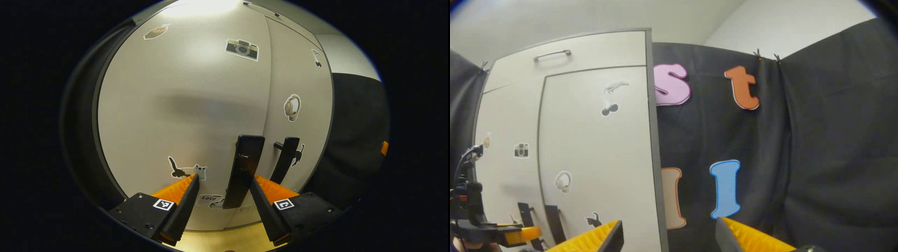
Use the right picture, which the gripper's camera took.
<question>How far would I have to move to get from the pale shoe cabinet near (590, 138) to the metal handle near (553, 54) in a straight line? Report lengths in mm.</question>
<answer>293</answer>
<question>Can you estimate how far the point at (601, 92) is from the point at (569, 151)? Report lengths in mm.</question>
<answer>148</answer>
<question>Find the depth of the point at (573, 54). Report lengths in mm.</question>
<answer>365</answer>
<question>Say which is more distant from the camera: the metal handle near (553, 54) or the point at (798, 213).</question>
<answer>point at (798, 213)</answer>
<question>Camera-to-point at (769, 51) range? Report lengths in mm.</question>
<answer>1261</answer>
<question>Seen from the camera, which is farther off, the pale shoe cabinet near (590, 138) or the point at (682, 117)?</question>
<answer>point at (682, 117)</answer>
